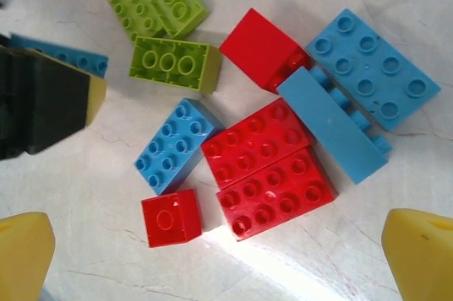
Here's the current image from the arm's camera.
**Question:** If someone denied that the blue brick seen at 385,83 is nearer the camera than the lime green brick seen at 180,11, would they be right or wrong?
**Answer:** wrong

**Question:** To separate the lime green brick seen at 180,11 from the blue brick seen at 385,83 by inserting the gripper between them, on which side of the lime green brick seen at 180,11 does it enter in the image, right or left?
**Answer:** right

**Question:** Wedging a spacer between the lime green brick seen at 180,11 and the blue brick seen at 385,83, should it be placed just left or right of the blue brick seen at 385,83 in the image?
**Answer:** left

